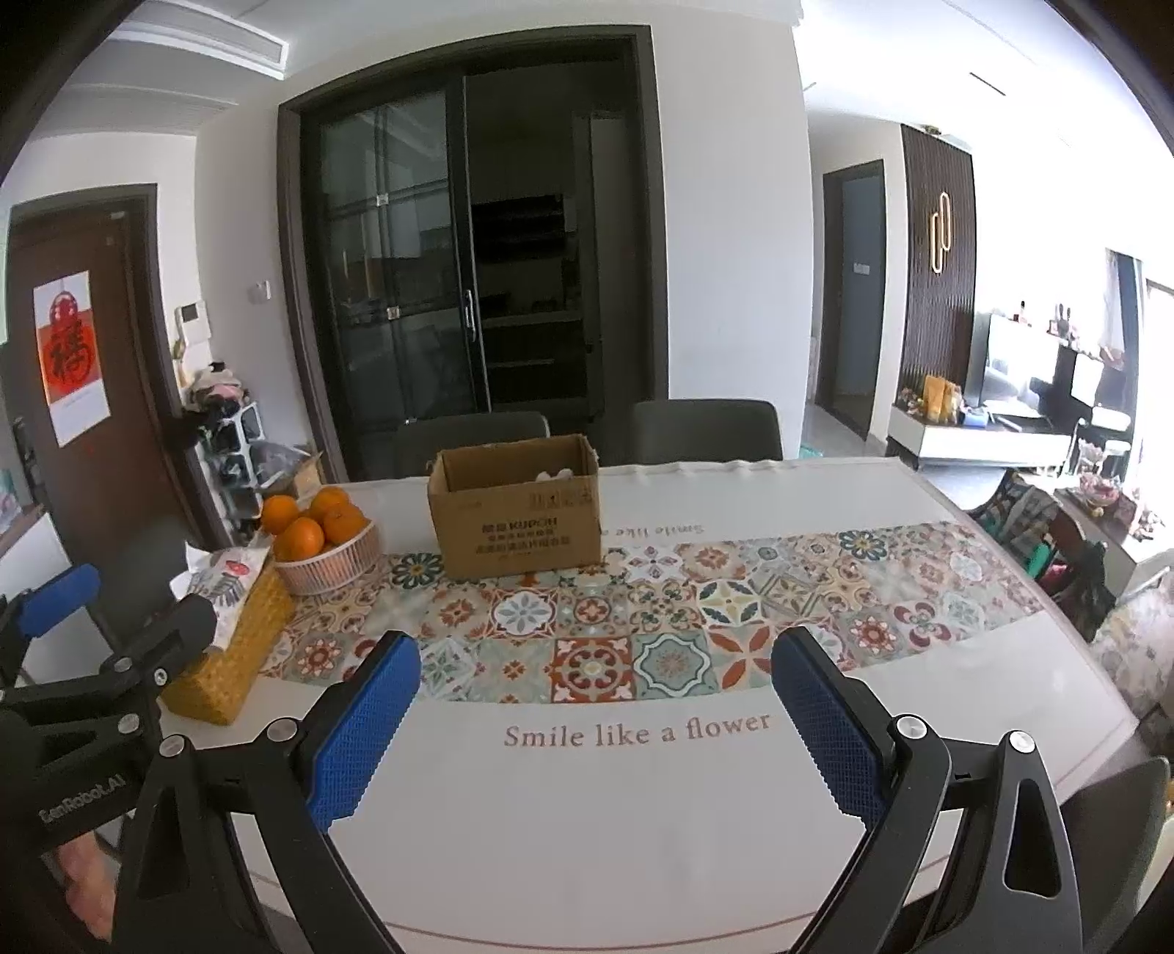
If this photo were flipped top-to-bottom, on which side of centre would the white basket at <336, 568> be: left or right?

left

Would rotating the camera to the left push the white basket at <336, 568> further from the centre of view?

no

